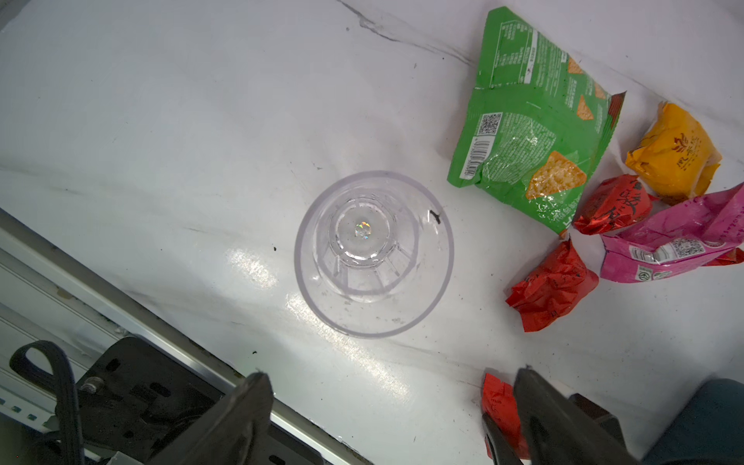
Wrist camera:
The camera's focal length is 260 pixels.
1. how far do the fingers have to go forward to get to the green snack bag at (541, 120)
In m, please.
I'd say 0.139 meters.
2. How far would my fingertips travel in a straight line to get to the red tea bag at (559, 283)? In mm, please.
Close to 213 millimeters.
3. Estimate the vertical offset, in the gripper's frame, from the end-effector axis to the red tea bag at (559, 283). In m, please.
For the arm to point straight at the red tea bag at (559, 283), its up/down shift in the gripper's own frame is 0.057 meters down.
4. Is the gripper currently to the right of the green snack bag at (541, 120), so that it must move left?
nope
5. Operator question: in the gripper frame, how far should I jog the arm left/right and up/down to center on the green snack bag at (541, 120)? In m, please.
Shift 0.116 meters to the right and 0.071 meters up.
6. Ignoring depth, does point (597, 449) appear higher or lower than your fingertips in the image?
Point (597, 449) is lower in the image.
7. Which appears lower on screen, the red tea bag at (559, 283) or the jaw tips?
In the image, the jaw tips appear lower than the red tea bag at (559, 283).
